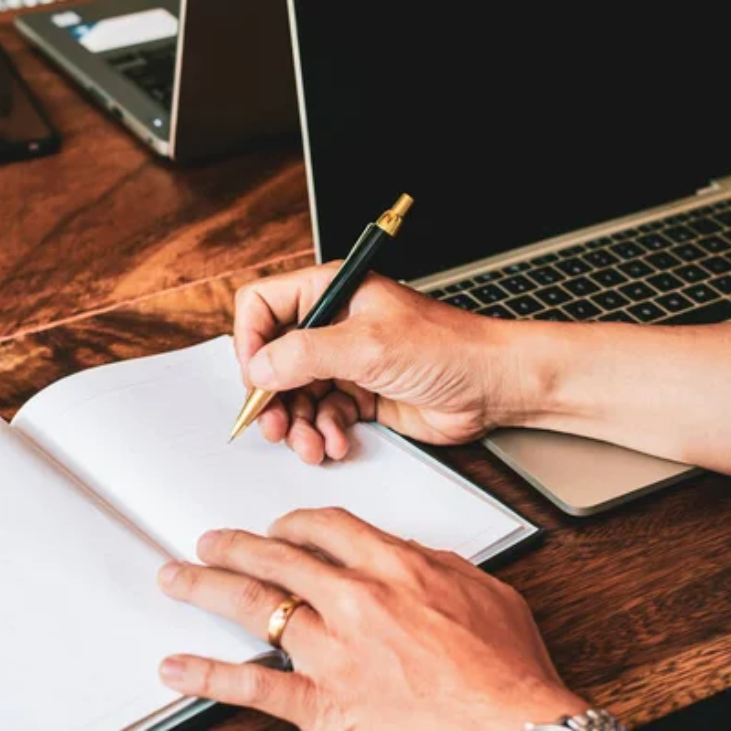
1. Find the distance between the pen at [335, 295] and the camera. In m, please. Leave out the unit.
0.756
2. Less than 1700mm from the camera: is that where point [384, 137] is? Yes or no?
Yes.
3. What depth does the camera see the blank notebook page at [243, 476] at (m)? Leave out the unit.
0.732
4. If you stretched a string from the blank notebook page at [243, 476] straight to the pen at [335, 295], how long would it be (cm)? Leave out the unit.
8.7
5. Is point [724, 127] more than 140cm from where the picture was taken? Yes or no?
No.
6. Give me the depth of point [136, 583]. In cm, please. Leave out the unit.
67.7
